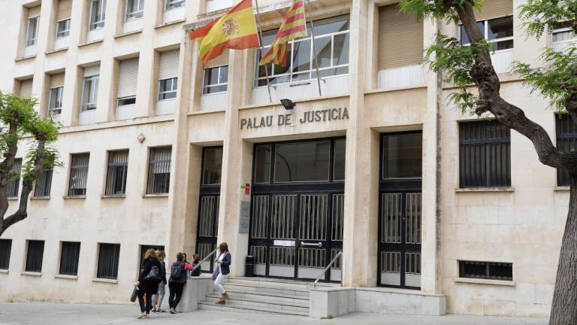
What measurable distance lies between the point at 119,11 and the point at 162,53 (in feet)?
9.80

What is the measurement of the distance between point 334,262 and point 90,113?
12.4 meters

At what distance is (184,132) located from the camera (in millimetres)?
19719

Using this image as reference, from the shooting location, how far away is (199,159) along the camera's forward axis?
2000cm

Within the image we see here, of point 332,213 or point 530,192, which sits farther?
point 332,213

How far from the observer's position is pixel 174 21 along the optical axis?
2127 cm

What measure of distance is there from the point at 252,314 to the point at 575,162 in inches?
354

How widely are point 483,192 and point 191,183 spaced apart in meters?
9.57

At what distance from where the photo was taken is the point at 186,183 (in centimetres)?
1941

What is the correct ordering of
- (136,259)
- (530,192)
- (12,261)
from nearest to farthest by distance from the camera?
(530,192) < (136,259) < (12,261)

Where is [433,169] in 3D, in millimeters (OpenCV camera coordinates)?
(3655, 179, 14719)

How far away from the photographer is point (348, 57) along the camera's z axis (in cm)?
1725

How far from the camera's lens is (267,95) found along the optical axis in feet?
61.9

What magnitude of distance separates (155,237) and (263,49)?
7270mm

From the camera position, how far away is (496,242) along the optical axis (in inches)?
547

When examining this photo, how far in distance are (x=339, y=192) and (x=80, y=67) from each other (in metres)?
13.0

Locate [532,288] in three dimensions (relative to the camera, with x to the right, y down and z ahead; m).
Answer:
(5.52, 2.85, 13.26)

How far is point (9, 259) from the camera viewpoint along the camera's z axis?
79.8 ft

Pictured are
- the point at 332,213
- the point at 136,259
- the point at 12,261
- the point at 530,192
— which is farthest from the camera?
the point at 12,261

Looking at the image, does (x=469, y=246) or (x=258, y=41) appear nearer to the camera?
(x=469, y=246)

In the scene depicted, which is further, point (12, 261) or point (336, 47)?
point (12, 261)

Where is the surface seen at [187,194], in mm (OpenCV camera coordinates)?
(-3347, 1058, 19391)

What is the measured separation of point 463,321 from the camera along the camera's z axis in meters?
12.9
